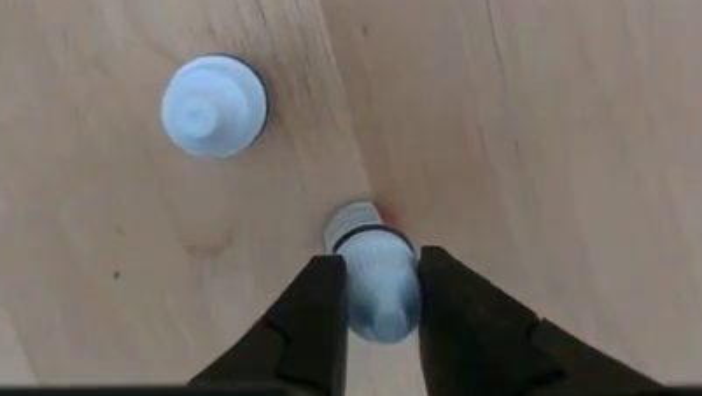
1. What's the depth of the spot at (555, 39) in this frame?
12.8 cm
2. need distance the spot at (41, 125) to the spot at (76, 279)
3.7 cm
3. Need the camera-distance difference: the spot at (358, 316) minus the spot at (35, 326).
-3.8 cm
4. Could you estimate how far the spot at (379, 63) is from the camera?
12.6 cm
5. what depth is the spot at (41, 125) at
12.2 cm
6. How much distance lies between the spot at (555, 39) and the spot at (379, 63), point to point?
4.0 cm
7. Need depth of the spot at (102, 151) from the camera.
12.5 cm
